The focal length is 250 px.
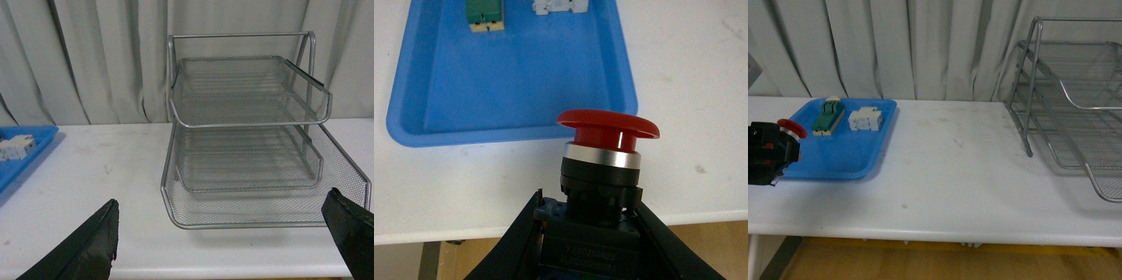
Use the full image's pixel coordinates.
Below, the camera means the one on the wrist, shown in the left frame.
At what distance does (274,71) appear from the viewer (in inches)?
26.53

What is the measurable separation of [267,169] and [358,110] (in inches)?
16.35

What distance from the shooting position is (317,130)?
0.435 m

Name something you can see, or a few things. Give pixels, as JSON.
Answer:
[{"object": "rack", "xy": [250, 124]}]

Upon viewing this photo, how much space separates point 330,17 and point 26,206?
0.788 metres

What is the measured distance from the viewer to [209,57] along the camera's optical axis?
2.159 feet

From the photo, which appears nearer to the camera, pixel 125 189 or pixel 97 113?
pixel 125 189

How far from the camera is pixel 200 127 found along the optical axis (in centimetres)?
38.8

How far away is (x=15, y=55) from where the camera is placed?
2.104ft

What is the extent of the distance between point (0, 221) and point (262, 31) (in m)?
0.694

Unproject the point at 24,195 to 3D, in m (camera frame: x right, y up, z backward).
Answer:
(-0.330, -0.114, -0.509)

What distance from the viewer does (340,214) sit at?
8.7cm

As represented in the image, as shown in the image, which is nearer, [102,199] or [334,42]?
[102,199]

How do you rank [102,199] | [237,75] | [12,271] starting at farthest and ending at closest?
[237,75] → [102,199] → [12,271]

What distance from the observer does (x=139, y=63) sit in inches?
25.69

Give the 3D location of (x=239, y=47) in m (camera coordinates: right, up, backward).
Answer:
(0.134, 0.238, -0.646)

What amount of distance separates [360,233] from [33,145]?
71.2 cm

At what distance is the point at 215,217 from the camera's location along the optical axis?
306 mm
